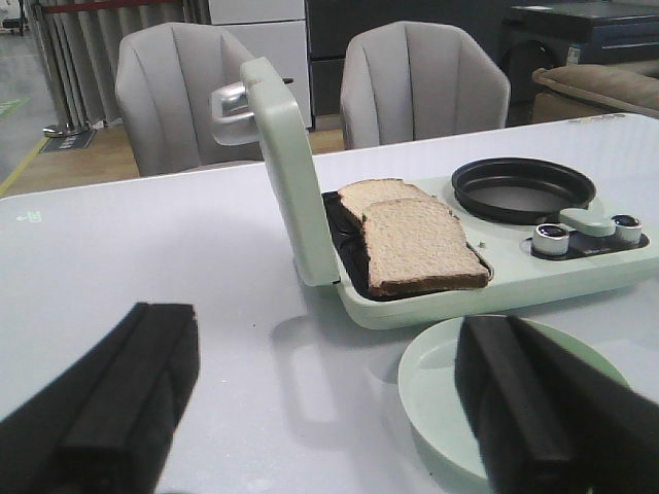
the point at (162, 92) depth: 1625 millimetres
distance camera to the point at (127, 388): 79 millimetres
range to the point at (375, 374): 454 millimetres
